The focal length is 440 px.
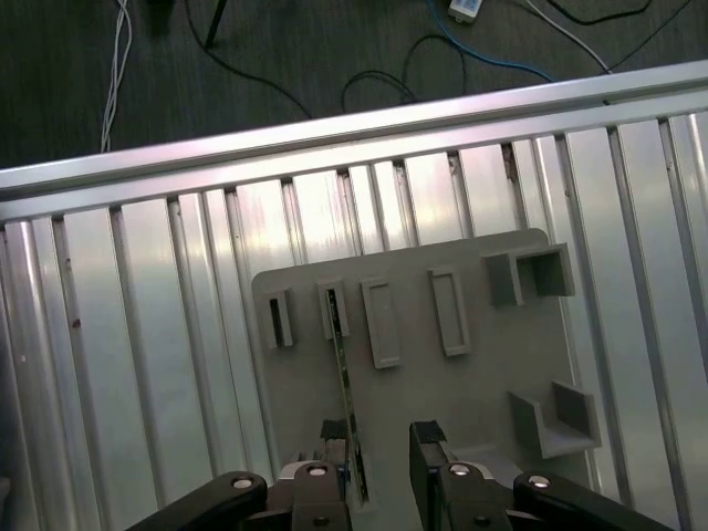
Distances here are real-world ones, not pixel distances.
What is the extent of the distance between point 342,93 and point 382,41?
0.179m

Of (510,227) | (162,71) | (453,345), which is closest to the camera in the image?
(453,345)

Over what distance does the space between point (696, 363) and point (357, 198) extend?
0.887 ft

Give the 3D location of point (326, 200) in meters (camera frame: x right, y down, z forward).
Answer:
(-0.018, -0.050, 0.307)

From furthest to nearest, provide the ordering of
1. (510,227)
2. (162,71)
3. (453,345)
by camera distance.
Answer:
(162,71), (510,227), (453,345)

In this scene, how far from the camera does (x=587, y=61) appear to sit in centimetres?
119.3

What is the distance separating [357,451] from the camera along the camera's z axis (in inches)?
11.12

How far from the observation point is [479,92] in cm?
117.3

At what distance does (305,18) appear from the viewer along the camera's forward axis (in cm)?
115.7

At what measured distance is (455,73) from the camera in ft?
3.842

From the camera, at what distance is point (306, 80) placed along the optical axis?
1.151m

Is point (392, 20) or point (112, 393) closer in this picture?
point (112, 393)

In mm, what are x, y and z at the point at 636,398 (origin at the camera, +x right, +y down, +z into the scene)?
(203, 90, 309)

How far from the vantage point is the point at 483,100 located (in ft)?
1.024

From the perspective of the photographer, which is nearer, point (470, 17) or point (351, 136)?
point (351, 136)

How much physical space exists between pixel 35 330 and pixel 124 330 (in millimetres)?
60

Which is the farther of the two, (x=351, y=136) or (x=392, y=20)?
(x=392, y=20)

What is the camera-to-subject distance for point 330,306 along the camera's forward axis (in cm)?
27.8

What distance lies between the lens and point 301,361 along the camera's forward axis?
0.965 feet

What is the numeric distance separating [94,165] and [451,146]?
0.249 metres

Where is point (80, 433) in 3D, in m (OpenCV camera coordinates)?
(-0.184, 0.109, 0.294)

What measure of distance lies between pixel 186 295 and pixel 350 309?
114mm

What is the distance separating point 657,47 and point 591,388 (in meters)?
1.335
